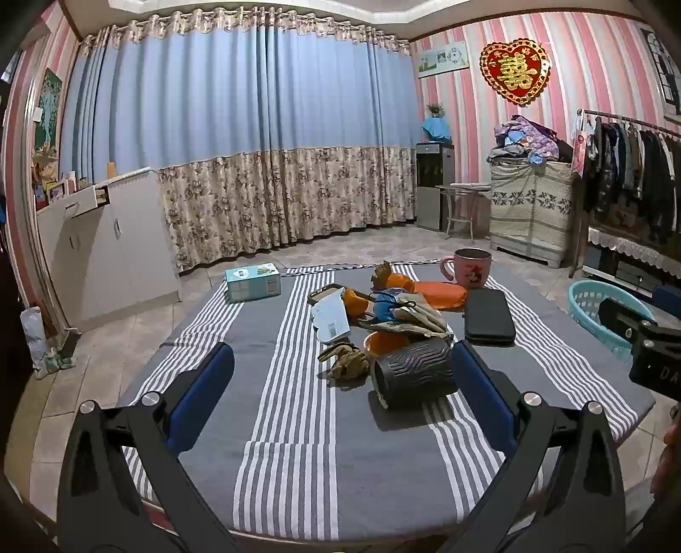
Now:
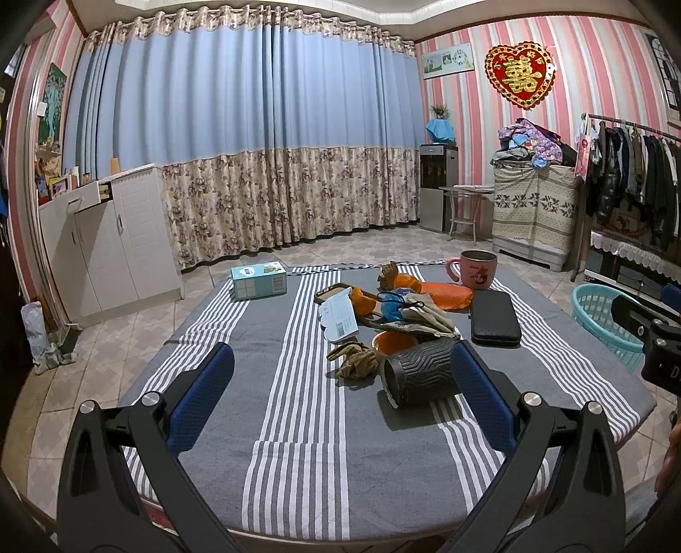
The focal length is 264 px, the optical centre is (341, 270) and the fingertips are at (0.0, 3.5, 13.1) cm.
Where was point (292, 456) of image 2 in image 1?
[282, 456]
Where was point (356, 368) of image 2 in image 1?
[346, 368]
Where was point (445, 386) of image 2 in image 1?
[438, 387]
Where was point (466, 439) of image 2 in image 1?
[457, 440]
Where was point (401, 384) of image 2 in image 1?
[390, 385]
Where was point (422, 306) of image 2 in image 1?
[414, 306]
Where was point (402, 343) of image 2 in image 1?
[393, 343]
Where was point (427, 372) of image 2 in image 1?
[417, 372]
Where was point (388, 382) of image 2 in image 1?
[378, 382]
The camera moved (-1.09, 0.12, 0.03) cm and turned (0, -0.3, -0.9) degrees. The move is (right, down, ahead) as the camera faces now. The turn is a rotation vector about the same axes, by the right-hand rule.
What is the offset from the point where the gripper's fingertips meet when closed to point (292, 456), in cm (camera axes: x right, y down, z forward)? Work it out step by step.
Same point in image 1: (282, 456)
Lens distortion: too large to triangulate
Estimated depth ≈ 18.8 cm
Right of the camera ≈ -4.3 cm
Down from the camera ≈ 16.4 cm
From the fingertips = (right, down, depth) - fingertips = (-4.3, 16.4, 18.8) - (0.0, 3.5, 13.1) = (-4.3, 12.9, 5.7) cm
Between the fingers? no
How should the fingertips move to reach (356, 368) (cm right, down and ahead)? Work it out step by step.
Same point in image 1: (346, 368)
Lens distortion: small
Corrected for the turn = (346, 368) rotated by (0, 0.3, 0.9) degrees = (346, 368)
Parallax in x = 346 - 356 = -10 px
Pixels from centre = 346 - 341 = 5 px
Depth = (focal length × move right - pixels from centre × move ahead) / parallax = (264 × (-1.09) - 5 × 0.03) / (-10) = (-287.76 - 0.15) / (-10) = -287.91 / (-10) = 28.8 cm
Right of the camera ≈ 1.7 cm
Down from the camera ≈ 11.2 cm
From the fingertips = (right, down, depth) - fingertips = (1.7, 11.2, 28.8) - (0.0, 3.5, 13.1) = (1.7, 7.7, 15.7) cm
Between the fingers? no
